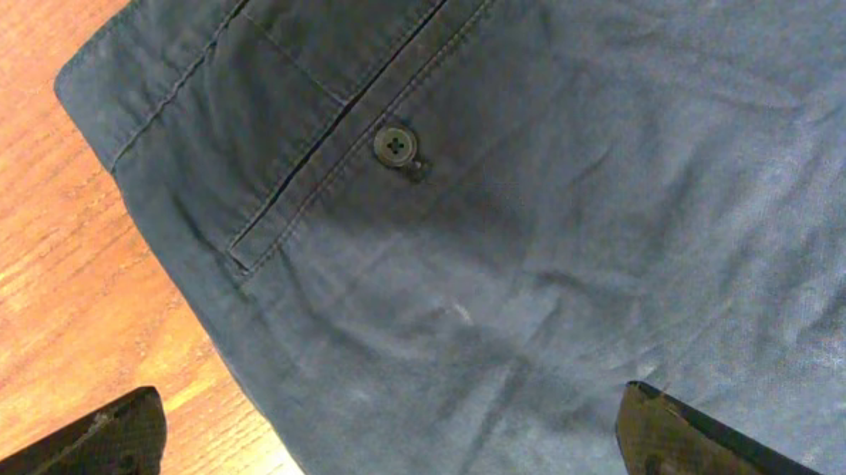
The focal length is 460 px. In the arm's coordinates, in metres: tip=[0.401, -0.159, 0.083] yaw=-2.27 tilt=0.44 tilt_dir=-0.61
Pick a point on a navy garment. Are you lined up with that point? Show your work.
Navy garment: pixel (437, 307)
Going straight down, the gripper lands at: (396, 352)
Error right in the image ≈ 0.015 m
Error up in the image ≈ 0.016 m
Image right, in the arm's axes = (cos(yaw), sin(yaw)) = (cos(-2.27), sin(-2.27)) = (-0.644, -0.765)
Image up, in the arm's axes = (-sin(yaw), cos(yaw)) = (0.765, -0.644)
Move = error right × image right + error up × image up = 0.015 × (-0.644, -0.765) + 0.016 × (0.765, -0.644) = (0.003, -0.022) m
Goal = tip + move = (0.401, -0.159) + (0.003, -0.022) = (0.404, -0.181) m
Distance to move = √(0.003² + (-0.022)²) = 0.022 m
Lined up (within 0.02 m)? 0.022 ≥ 0.02, so no
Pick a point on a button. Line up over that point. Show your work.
Button: pixel (395, 140)
Going straight down, the gripper lands at: (396, 352)
Error right in the image ≈ -0.001 m
Error up in the image ≈ 0.076 m
Image right, in the arm's axes = (cos(yaw), sin(yaw)) = (cos(-2.27), sin(-2.27)) = (-0.644, -0.765)
Image up, in the arm's axes = (-sin(yaw), cos(yaw)) = (0.765, -0.644)
Move = error right × image right + error up × image up = -0.001 × (-0.644, -0.765) + 0.076 × (0.765, -0.644) = (0.059, -0.048) m
Goal = tip + move = (0.401, -0.159) + (0.059, -0.048) = (0.460, -0.207) m
Distance to move = √(0.059² + (-0.048)²) = 0.076 m
Lined up before moving (within 0.02 m)? 0.076 ≥ 0.02, so no
